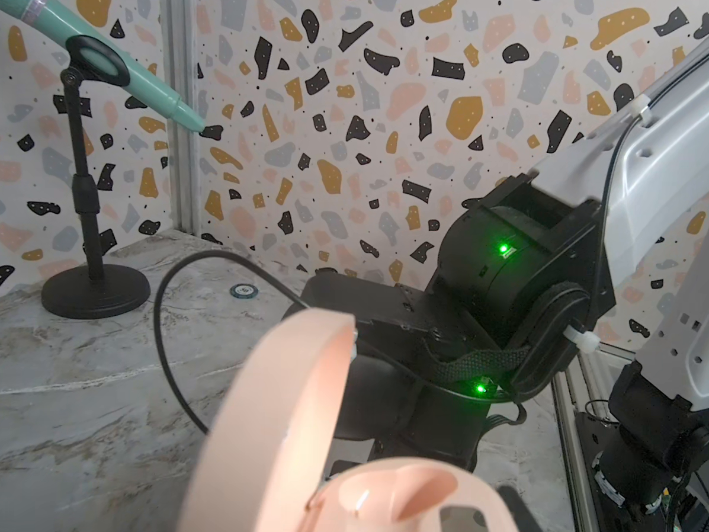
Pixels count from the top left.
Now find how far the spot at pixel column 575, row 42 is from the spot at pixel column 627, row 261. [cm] around 50.7 centimeters
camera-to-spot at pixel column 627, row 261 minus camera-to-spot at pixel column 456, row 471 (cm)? around 11.0 centimeters
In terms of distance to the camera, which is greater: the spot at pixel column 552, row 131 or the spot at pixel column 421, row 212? the spot at pixel column 421, row 212
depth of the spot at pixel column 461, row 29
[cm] around 60.2 centimeters
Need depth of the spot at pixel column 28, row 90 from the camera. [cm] around 55.8 centimeters
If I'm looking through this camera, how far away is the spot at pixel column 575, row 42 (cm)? around 55.2 centimeters
